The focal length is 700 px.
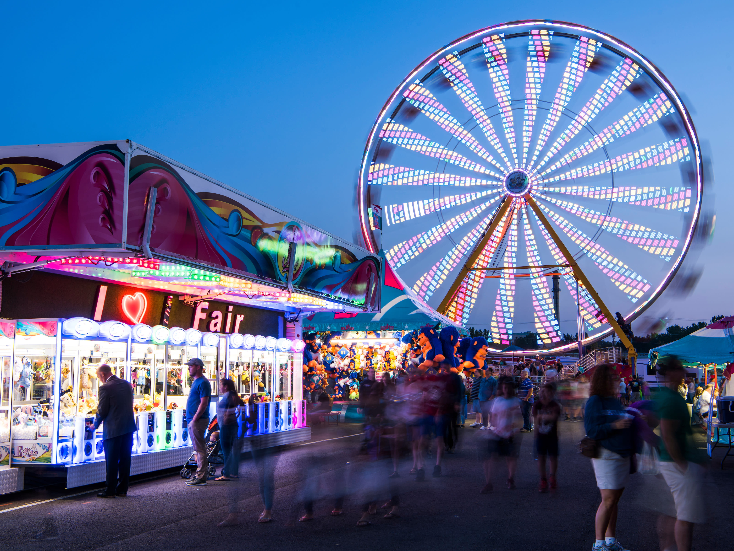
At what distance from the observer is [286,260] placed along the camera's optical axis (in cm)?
1041

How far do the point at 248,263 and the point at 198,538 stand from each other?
167 inches

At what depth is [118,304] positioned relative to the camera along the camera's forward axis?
9973mm

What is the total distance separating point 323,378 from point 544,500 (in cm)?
1358

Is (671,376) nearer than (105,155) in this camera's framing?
Yes

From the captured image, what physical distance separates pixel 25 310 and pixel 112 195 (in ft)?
8.06

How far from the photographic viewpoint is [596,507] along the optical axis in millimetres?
6834

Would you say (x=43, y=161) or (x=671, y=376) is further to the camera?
(x=43, y=161)

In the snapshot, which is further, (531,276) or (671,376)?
(531,276)

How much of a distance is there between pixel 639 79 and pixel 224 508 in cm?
1878

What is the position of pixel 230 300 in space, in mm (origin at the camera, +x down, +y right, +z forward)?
(449, -2489, 12685)

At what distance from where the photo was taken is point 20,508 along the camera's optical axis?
6.87 m

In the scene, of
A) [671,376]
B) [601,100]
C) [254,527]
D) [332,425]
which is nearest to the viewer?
[671,376]

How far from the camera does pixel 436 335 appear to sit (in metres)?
19.2

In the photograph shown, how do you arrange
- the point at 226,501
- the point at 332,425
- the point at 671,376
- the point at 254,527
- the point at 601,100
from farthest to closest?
the point at 601,100 > the point at 332,425 > the point at 226,501 > the point at 254,527 > the point at 671,376

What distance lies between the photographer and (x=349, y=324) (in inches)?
742

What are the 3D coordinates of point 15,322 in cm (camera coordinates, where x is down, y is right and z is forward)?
(56, -413, 810)

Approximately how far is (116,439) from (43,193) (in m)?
2.71

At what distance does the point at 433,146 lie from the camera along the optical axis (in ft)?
76.4

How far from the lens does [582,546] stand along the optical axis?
5.30 meters

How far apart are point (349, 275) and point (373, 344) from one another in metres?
10.3

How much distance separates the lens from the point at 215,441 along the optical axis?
9.27 metres

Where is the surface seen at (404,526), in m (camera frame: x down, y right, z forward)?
(2.18, 0.33, 6.07)
